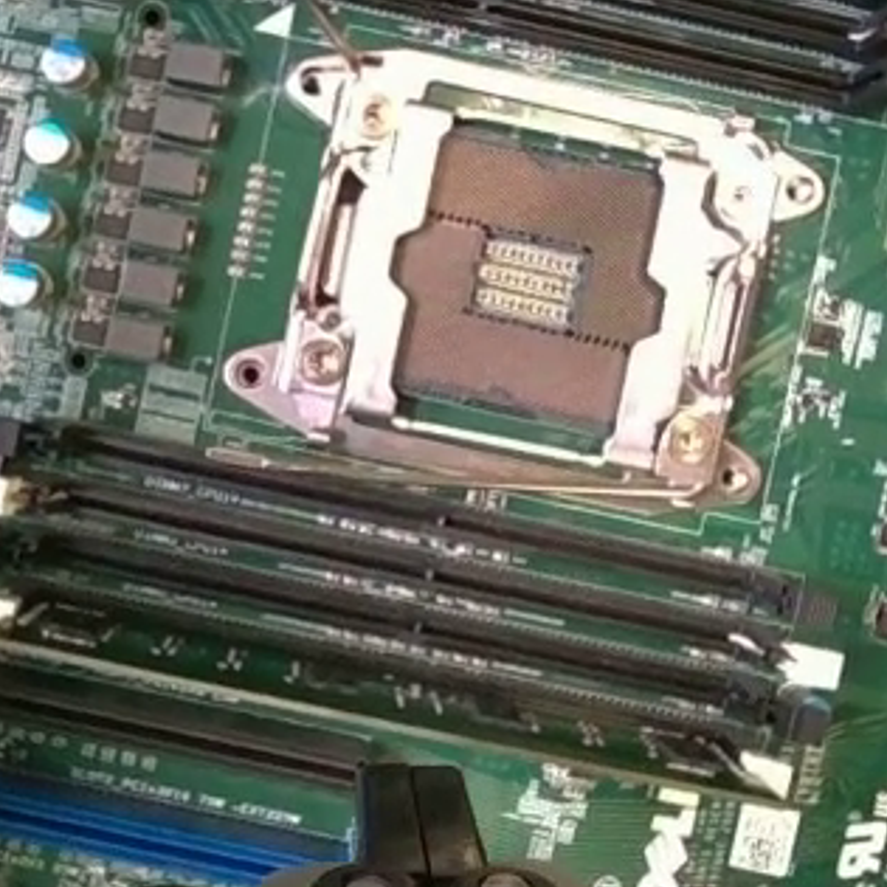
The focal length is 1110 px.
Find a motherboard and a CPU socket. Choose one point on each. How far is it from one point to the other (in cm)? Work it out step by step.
Motherboard: pixel (646, 392), depth ≈ 20.6 cm
CPU socket: pixel (539, 252), depth ≈ 21.0 cm
Difference across the image ≈ 3.3 cm
Depth difference = 21.0 − 20.6 = 0.4 cm
Distance = √(difference across the image² + depth difference²) = √(3.3² + 0.4²) = 3.3 cm
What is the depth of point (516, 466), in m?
0.210
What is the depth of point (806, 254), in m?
0.211
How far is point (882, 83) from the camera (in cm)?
19.4
